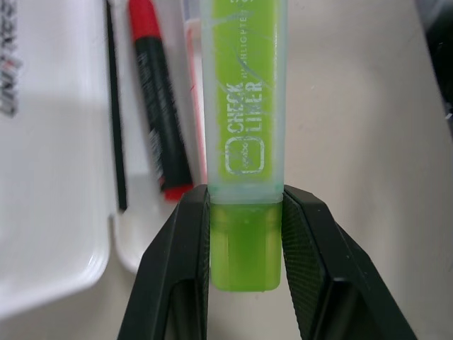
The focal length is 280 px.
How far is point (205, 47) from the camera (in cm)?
8.1
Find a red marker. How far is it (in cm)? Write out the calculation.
Position in the image: (165, 137)
Edges: (144, 102), (173, 96)
Size in the image = √((173 − 144)² + (102 − 96)²) = 30 px
True size ≈ 1.7 cm
Depth = focal length × true size ÷ size in the image = 280 × 1.7 ÷ 30 = 15.9 cm
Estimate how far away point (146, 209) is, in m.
0.164
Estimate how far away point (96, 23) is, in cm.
17.1
